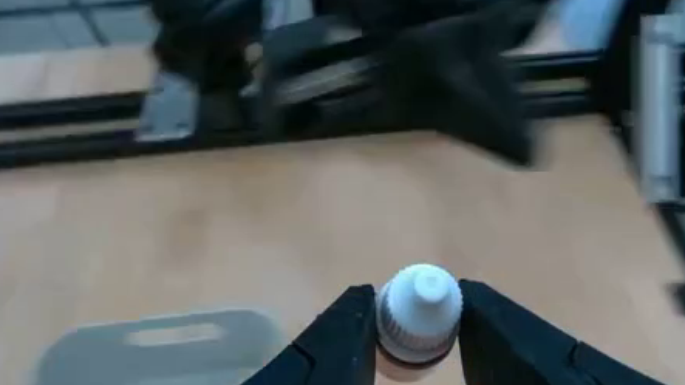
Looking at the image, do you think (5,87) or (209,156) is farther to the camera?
(5,87)

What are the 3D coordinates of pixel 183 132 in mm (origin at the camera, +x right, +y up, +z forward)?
(-140, 53, 450)

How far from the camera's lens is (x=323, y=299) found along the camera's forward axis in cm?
36.6

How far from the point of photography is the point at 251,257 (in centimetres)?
39.3

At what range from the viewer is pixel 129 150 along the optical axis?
0.46m

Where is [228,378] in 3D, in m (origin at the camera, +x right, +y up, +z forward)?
(-0.071, -0.116, 0.313)

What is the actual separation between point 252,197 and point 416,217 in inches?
5.46

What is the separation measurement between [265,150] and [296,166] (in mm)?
35

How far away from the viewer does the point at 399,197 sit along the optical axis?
414mm

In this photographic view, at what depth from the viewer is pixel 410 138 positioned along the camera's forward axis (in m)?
0.45

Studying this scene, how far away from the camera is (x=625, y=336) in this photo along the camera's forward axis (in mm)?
328

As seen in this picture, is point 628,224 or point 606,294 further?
point 628,224

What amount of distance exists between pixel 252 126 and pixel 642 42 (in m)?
0.34

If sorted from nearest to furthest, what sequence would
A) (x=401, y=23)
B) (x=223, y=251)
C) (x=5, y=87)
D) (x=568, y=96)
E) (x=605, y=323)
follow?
(x=401, y=23) → (x=605, y=323) → (x=223, y=251) → (x=568, y=96) → (x=5, y=87)

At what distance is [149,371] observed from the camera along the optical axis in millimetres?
313

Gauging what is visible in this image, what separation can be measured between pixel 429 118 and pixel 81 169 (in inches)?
14.37

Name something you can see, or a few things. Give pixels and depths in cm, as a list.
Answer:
- food coloring bottle [418,316]: 8.8 cm

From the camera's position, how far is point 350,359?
2.74 inches
